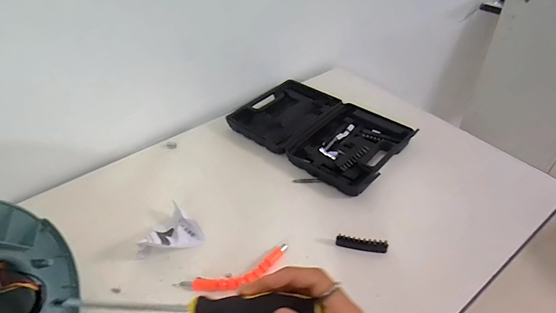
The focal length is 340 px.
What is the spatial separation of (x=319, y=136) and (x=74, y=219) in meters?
0.448

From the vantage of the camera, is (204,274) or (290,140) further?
(290,140)

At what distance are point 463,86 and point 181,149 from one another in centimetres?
119.2

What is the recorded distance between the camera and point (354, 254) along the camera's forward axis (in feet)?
1.661

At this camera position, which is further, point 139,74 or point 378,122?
point 139,74

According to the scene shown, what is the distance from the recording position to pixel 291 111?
29.14 inches

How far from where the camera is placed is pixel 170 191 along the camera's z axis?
61.9cm

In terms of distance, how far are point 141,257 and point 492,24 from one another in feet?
4.073

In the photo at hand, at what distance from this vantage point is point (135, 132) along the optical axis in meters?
1.219

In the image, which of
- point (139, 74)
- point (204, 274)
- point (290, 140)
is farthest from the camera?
point (139, 74)

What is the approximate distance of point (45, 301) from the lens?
1.405 ft

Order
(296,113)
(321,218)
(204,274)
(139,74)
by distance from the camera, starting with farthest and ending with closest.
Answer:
(139,74) > (296,113) > (321,218) > (204,274)

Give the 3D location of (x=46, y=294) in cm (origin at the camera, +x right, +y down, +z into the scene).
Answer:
(-27.8, 16.7, 42.9)

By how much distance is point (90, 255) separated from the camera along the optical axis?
20.59 inches

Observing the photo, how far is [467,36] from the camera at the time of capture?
1.170 m

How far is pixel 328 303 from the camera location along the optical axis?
10.68 inches

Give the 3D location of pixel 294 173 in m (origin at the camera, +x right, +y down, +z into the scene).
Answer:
(0.032, 0.031, 0.622)

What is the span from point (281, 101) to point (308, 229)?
335 millimetres

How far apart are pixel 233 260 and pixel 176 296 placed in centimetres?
8.9

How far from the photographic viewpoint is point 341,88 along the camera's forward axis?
2.930ft

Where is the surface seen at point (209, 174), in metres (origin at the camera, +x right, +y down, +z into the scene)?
(-0.127, 0.035, 0.651)

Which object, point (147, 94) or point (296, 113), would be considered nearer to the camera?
point (296, 113)

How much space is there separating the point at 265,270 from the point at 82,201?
330 millimetres
